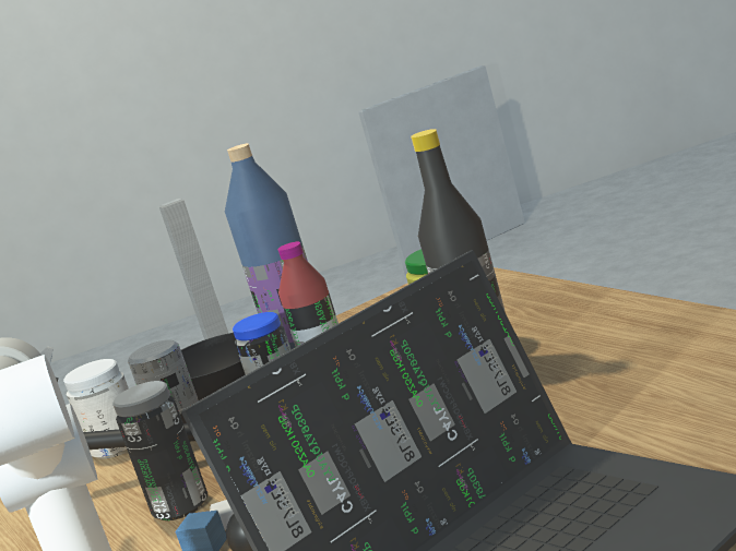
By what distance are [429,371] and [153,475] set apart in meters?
0.35

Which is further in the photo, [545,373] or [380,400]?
[545,373]

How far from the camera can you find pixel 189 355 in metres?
1.66

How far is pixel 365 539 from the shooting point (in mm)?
999

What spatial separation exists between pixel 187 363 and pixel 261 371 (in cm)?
69.2

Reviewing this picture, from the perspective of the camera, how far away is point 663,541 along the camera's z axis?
3.084 ft

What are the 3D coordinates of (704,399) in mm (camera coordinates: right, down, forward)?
(341, 126, 1182)

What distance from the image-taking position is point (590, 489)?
3.452 feet

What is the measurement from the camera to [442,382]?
3.557ft

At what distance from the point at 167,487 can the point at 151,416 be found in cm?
8.2

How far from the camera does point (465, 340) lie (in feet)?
3.65

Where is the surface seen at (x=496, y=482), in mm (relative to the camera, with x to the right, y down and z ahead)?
(119, 193, 1088)

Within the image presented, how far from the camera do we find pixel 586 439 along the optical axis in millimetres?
1173

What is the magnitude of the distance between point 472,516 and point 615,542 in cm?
15.1

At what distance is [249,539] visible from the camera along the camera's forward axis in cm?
94.8

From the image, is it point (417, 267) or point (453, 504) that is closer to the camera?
point (453, 504)
